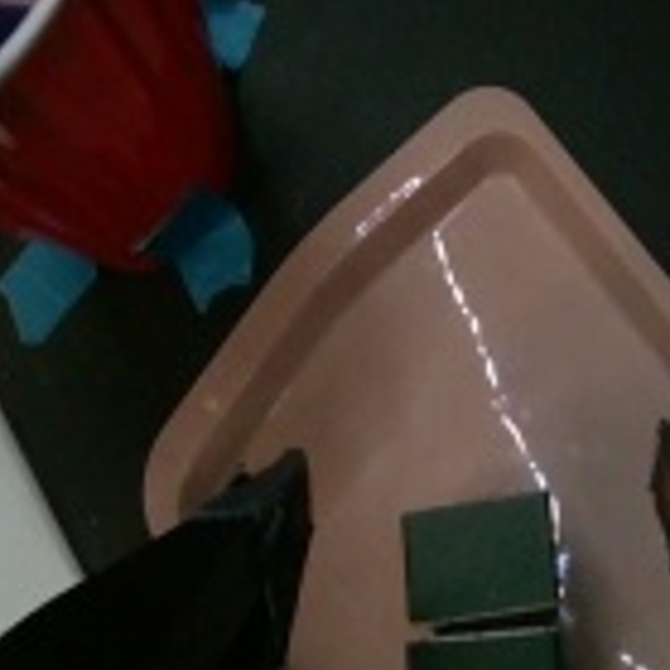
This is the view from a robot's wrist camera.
Let me know the depth of the pink tray seen at (556, 397). (in mm) -> 221 millimetres
What's the z-distance of pixel (330, 503) from the camera? (in mm) -> 231 millimetres
Between the pink tray seen at (556, 397) and pixel (397, 368), how far is it? (in mm) -> 49 millimetres
Tell me how far into the scene pixel (397, 368) sits, measured from the camera. (in mm) -> 235 millimetres
distance camera pixel (643, 378)
(in mm) -> 215 millimetres
From where this photo was taken, how far away is pixel (556, 349)? (in mm) -> 224 millimetres
